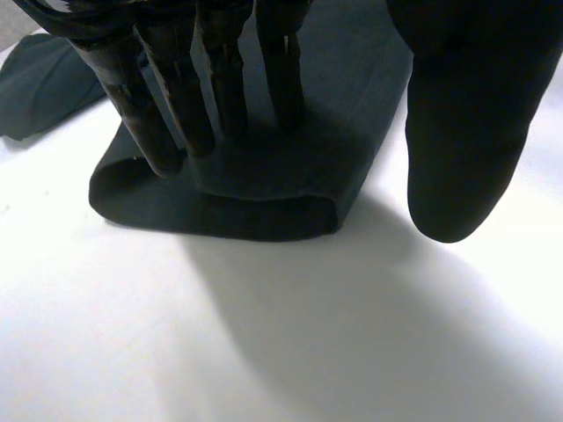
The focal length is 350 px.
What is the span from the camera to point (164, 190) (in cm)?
19.1

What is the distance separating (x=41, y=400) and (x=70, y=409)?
0.02m

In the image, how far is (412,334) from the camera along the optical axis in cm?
12.8

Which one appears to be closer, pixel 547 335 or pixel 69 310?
pixel 547 335

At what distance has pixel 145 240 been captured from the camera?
189 mm

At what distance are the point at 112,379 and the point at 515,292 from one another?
6.62 inches

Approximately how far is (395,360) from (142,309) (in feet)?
0.38

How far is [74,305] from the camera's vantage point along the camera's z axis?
17.7 cm

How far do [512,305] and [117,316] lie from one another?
17.0 centimetres

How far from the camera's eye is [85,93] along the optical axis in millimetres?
316

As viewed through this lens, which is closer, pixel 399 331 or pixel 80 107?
pixel 399 331

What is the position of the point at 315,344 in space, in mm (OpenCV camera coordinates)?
(13, 51, 134)

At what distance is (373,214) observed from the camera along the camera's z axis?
0.520 ft

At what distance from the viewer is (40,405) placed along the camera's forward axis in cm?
15.1

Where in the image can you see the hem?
(255, 202)

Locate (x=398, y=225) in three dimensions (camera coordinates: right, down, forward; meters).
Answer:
(0.051, 0.005, 0.153)

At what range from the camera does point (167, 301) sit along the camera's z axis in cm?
16.2
